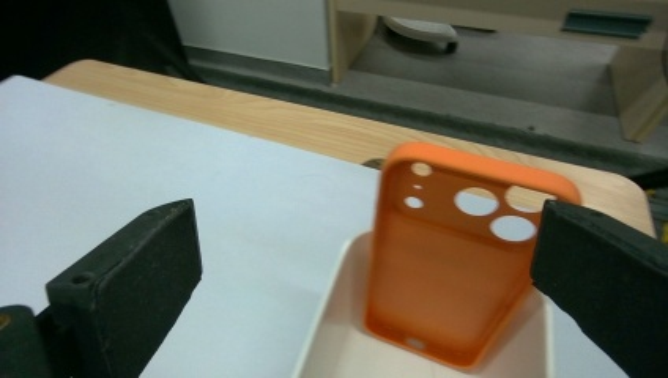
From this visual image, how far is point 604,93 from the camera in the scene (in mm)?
1400

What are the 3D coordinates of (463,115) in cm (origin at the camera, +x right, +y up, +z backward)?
(52.2, 29.4, -135.6)

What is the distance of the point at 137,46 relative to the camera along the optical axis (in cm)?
137.8

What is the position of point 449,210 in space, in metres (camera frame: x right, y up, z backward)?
(0.052, -0.009, -0.150)

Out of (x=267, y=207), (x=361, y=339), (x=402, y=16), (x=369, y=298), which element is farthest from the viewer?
(x=402, y=16)

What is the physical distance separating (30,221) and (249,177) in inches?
8.05

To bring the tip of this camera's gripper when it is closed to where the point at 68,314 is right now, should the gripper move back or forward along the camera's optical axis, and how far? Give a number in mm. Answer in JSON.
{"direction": "back", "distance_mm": 59}

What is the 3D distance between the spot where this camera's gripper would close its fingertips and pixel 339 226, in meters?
0.185

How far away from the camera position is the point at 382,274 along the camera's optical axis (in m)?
0.193

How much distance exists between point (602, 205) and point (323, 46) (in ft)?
4.212

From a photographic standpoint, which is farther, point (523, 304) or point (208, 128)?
point (208, 128)

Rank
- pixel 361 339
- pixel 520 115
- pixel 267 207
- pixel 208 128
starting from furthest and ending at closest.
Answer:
pixel 520 115 → pixel 208 128 → pixel 267 207 → pixel 361 339

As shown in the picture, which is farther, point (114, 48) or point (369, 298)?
point (114, 48)

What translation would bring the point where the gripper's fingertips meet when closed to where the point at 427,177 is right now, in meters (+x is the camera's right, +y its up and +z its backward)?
(0.031, 0.013, -0.030)

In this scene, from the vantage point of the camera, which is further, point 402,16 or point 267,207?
point 402,16

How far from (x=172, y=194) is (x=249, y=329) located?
0.161 m

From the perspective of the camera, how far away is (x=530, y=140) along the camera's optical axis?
1253 millimetres

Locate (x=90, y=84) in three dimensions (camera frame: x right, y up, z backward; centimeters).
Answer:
(-36.1, 15.7, -50.6)

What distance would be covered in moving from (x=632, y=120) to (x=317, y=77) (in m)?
1.207

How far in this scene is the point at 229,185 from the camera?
334mm

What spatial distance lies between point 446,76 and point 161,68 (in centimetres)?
127.0

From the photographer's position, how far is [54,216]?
318mm

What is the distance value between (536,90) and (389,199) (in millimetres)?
1592

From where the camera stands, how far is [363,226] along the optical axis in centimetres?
29.5

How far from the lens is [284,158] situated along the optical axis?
1.167ft

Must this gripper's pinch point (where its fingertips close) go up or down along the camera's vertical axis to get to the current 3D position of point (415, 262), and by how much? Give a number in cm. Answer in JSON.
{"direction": "down", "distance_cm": 3.0}

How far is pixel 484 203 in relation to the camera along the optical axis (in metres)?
0.305
